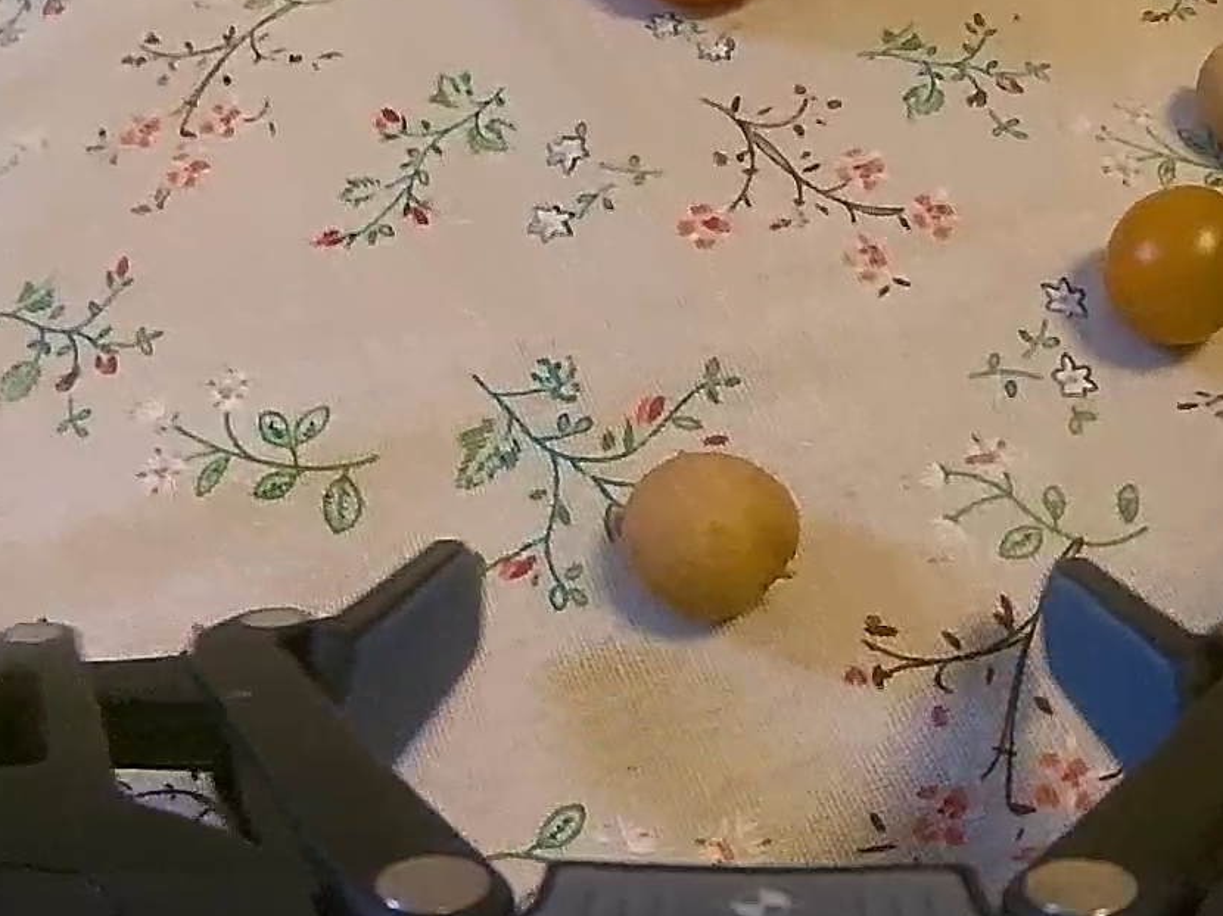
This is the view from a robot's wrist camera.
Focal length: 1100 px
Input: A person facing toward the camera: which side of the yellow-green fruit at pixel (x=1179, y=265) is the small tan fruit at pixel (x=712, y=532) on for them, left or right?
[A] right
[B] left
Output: A
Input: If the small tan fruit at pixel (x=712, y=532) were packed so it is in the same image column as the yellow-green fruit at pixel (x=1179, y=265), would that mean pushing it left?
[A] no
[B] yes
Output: A
